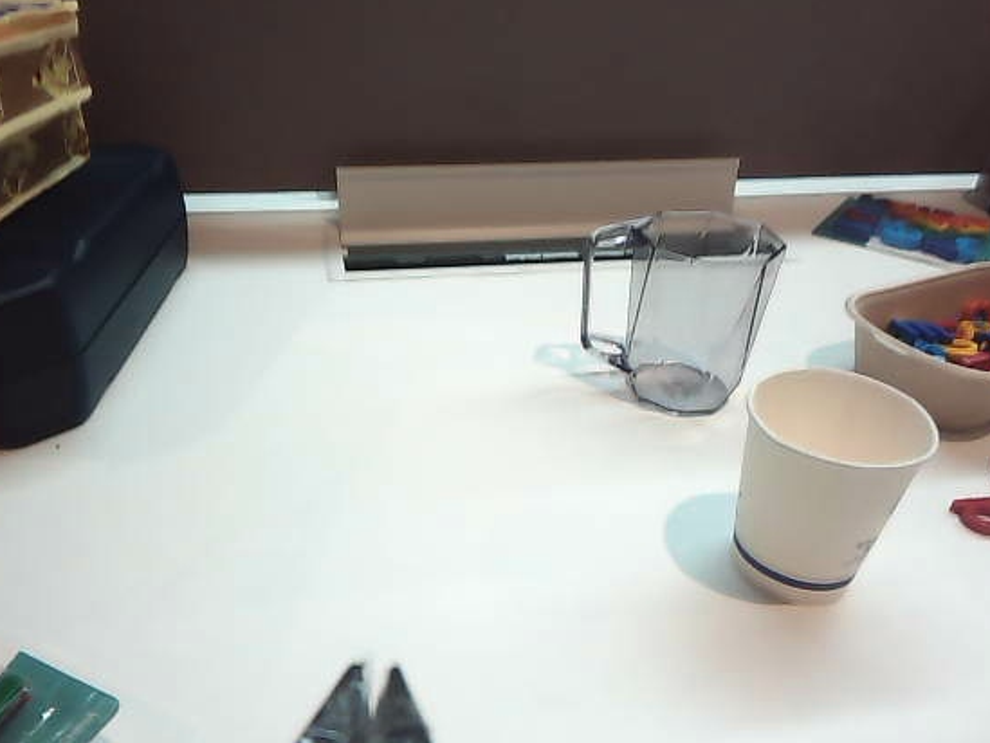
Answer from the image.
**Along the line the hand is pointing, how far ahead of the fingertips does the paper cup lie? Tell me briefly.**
9.9 inches forward.

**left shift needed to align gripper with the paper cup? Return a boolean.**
False

